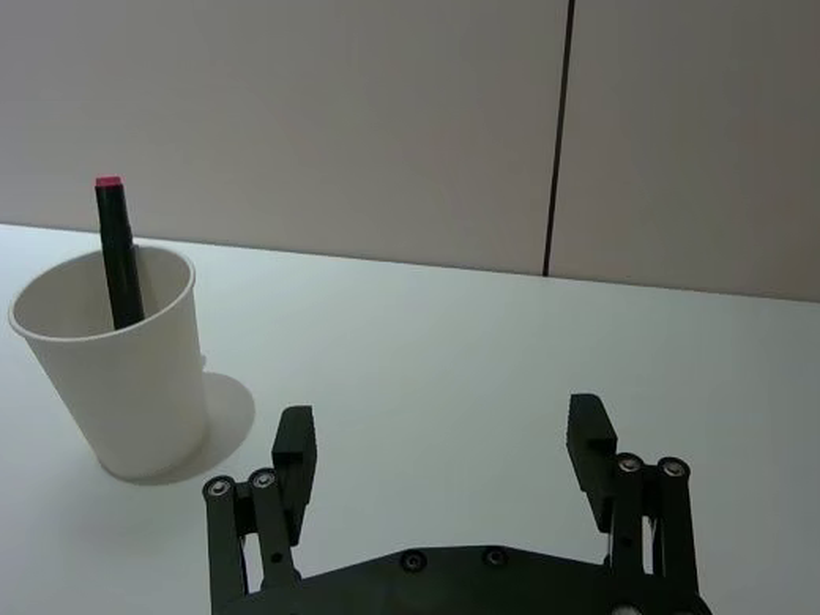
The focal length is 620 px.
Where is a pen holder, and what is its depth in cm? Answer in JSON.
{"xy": [130, 385], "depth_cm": 31.0}
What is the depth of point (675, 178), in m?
0.462
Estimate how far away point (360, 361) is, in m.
0.442
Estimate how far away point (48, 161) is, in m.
0.582
